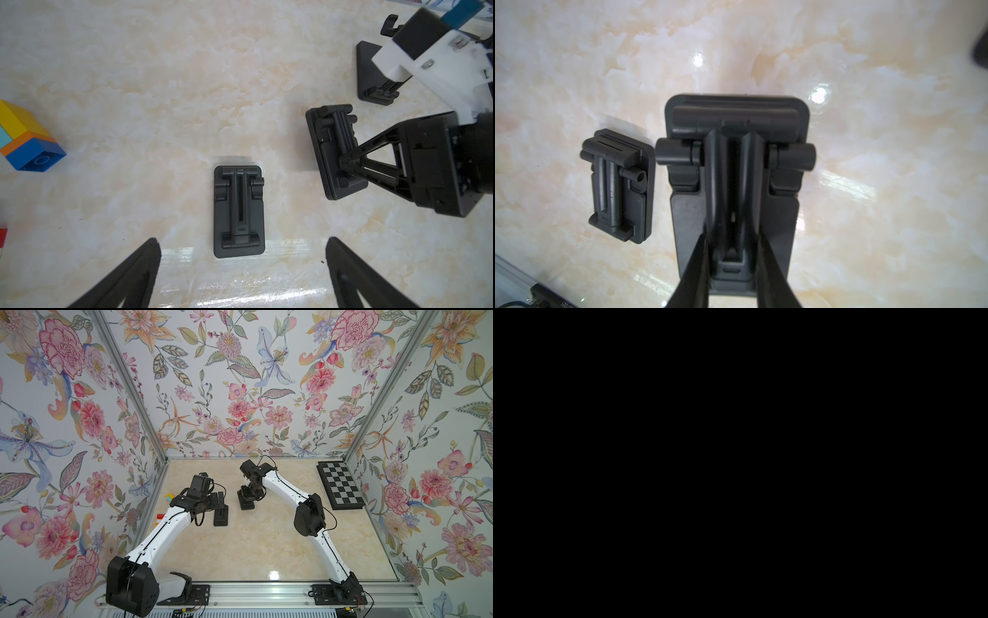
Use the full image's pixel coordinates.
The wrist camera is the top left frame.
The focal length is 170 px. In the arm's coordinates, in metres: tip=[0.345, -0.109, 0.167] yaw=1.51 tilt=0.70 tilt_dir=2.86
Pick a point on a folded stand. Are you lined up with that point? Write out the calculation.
Folded stand: pixel (238, 211)
Going straight down, the gripper lands at: (225, 213)
Gap right in the image ≈ 0.016 m
Gap up in the image ≈ 0.003 m
Image right, in the arm's axes = (cos(yaw), sin(yaw)) = (cos(1.51), sin(1.51)) = (0.061, 0.998)
Image up, in the arm's axes = (-sin(yaw), cos(yaw)) = (-0.998, 0.061)
Move = gap right * image right + gap up * image up = 0.016 * (0.061, 0.998) + 0.003 * (-0.998, 0.061) = (-0.002, 0.016) m
Goal = tip + move = (0.345, -0.109) + (-0.002, 0.016) = (0.343, -0.093) m
Distance to move = sqrt((-0.002)^2 + 0.016^2) = 0.016 m
Lined up (within 0.02 m)? 0.016 < 0.02, so yes
